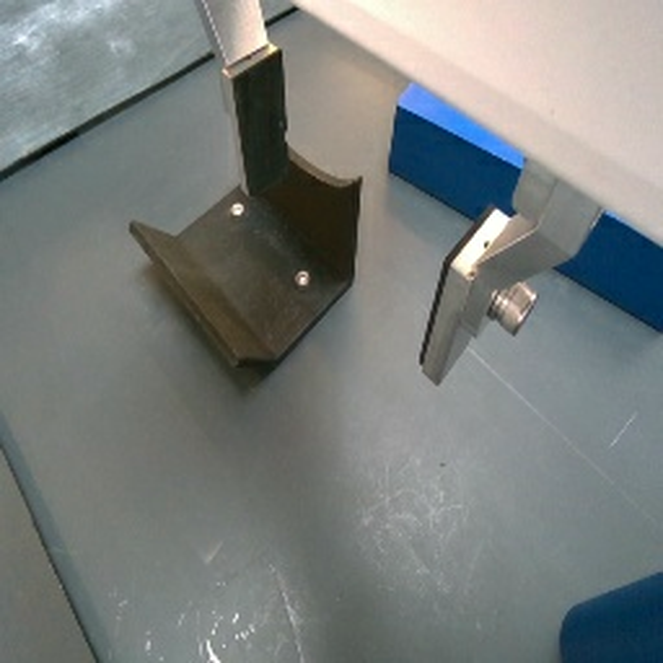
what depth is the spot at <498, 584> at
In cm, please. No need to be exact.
It's roughly 22 cm from the lens.

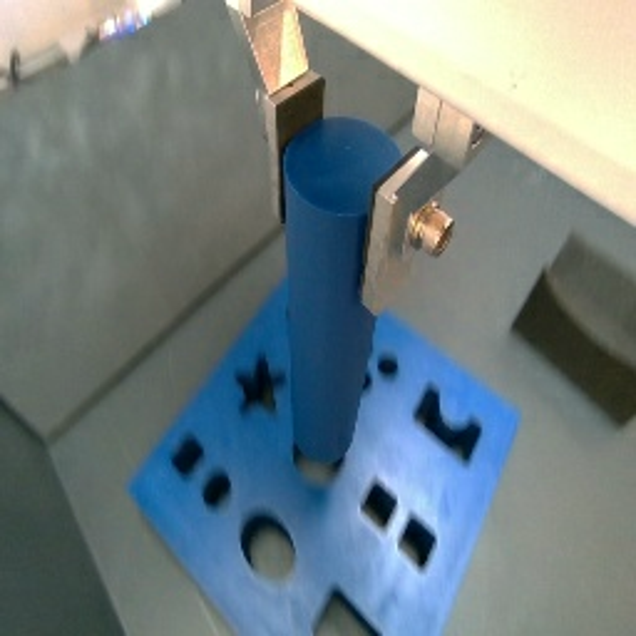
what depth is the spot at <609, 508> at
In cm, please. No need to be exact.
It's roughly 34 cm from the lens.

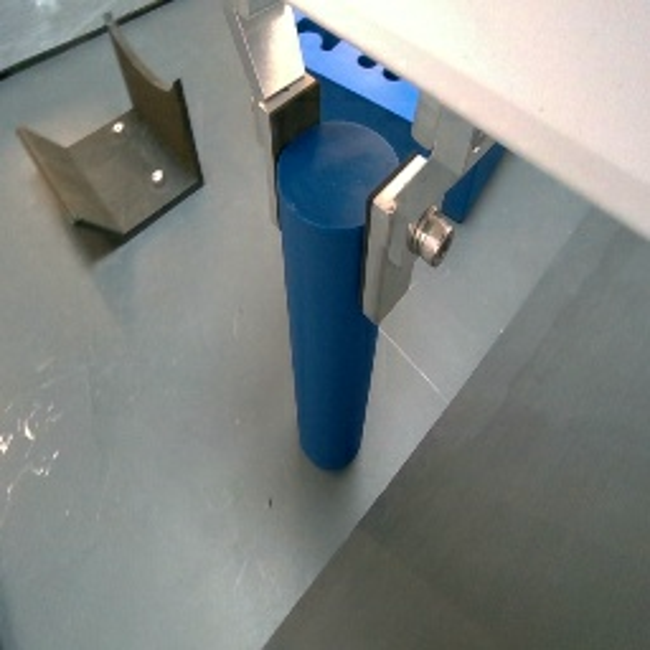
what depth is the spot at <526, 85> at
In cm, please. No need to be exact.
It's roughly 6 cm from the lens.

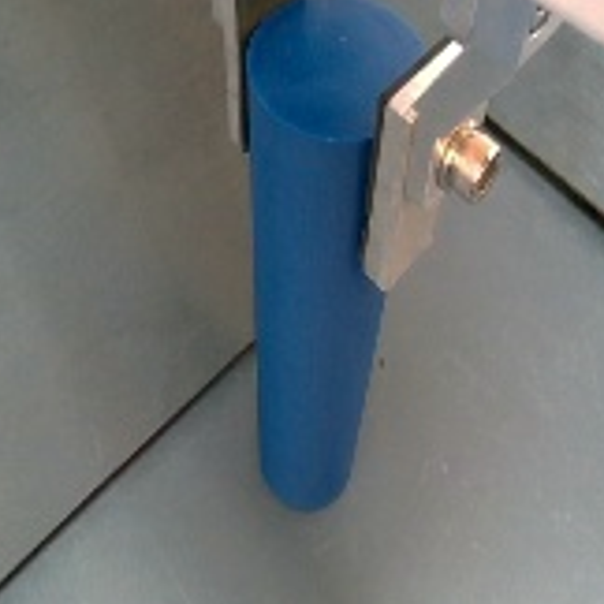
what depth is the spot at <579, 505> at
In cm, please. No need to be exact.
It's roughly 25 cm from the lens.

